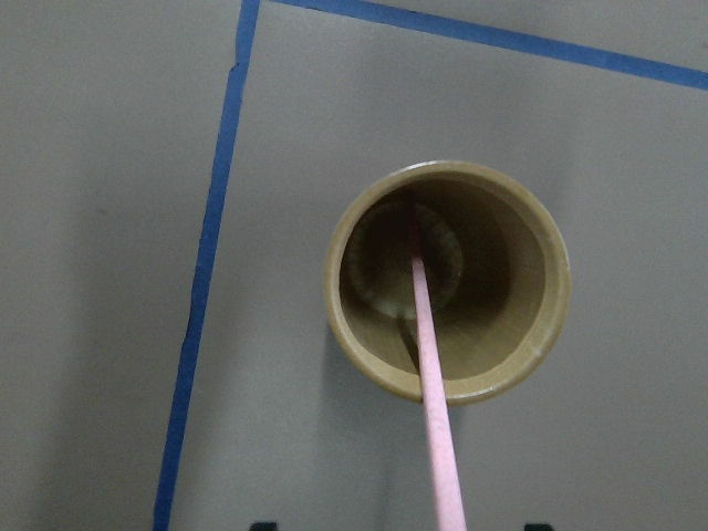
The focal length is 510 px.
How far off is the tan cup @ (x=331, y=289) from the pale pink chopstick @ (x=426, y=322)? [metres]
0.044 metres
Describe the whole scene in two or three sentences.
A round tan cup sits on a plain grey surface, seen from above, with a long thin pink stick reaching into it. Strips of blue tape run along the left side and across the top of the surface. Small dark tips are just visible at the bottom edge of the photo.
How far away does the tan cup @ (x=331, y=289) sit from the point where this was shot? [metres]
0.172 metres
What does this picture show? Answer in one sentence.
It shows a view from above of a tan cup with a thin pink stick extending into it, on a grey surface marked with blue tape.
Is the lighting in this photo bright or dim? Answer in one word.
Dim
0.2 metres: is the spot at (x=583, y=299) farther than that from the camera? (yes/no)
yes
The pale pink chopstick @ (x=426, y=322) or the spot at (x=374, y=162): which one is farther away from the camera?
the spot at (x=374, y=162)
